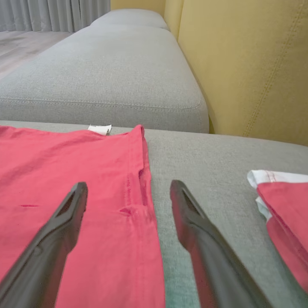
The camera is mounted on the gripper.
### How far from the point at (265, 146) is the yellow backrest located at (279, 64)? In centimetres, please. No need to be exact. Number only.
15

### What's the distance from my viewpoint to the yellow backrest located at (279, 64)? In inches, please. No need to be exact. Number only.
15

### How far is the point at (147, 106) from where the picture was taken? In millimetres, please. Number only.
472

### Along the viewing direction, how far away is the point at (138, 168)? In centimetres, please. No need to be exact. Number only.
21

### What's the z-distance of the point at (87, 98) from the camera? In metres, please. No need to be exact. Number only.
0.46

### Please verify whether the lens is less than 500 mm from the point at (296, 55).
yes

